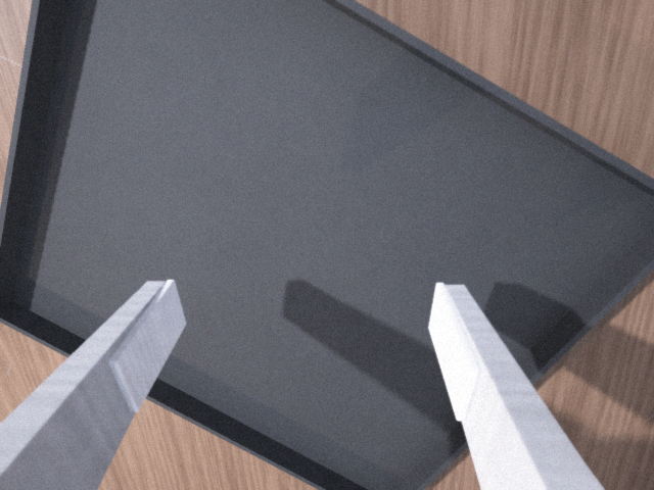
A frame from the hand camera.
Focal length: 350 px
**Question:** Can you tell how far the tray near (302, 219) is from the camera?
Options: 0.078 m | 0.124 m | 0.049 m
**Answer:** 0.124 m

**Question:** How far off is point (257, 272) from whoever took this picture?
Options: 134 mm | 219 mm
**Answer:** 134 mm

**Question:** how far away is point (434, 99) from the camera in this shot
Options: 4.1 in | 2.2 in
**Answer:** 4.1 in

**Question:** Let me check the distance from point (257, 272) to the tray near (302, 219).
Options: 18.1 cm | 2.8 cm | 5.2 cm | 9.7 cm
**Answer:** 2.8 cm

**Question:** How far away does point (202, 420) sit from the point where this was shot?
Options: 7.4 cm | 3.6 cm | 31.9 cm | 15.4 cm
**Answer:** 15.4 cm

